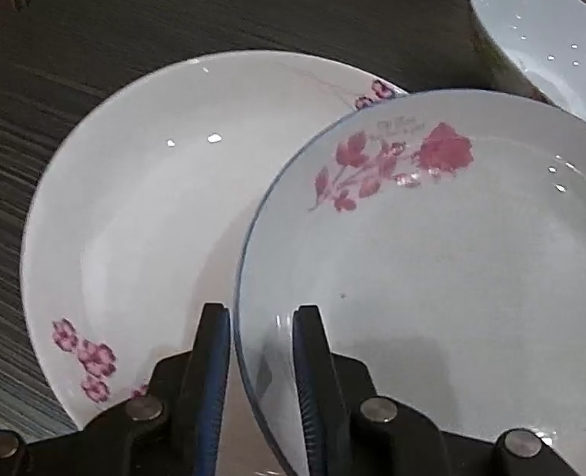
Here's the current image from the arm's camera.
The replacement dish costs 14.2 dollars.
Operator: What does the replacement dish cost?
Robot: 14.2 dollars
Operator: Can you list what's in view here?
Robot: I can see two white dishes with pink flowers, part of another white dish at the top right, a dark streaked surface and a black gripper.
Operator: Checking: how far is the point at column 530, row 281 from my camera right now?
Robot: Relative to the camera, the point at column 530, row 281 sits at a depth of 16.3 cm.
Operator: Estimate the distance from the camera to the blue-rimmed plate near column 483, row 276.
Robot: Relative to the camera, the blue-rimmed plate near column 483, row 276 sits at a depth of 16.4 cm.
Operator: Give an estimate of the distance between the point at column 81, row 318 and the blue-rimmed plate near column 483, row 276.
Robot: The actual distance between the point at column 81, row 318 and the blue-rimmed plate near column 483, row 276 is close to 14.1 cm.
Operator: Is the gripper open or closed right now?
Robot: The gripper is open, with a gap between its two black fingers.
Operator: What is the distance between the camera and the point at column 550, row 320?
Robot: From the lens, the point at column 550, row 320 is about 15.6 cm away.
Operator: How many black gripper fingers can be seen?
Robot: There are two black gripper fingers.
